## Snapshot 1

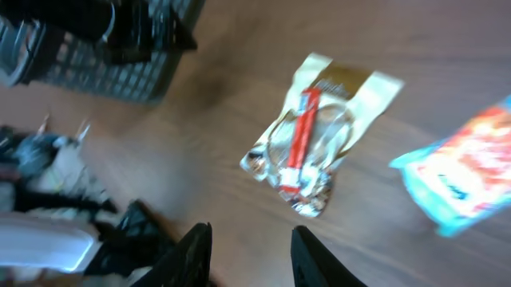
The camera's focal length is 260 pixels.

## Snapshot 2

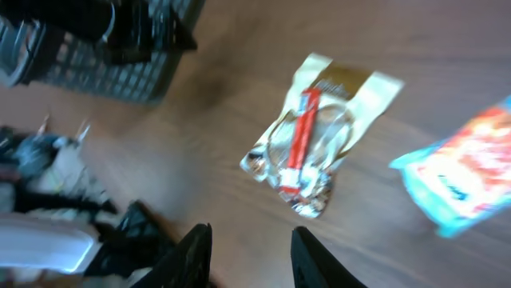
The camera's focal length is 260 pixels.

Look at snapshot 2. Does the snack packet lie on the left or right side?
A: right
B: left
A: right

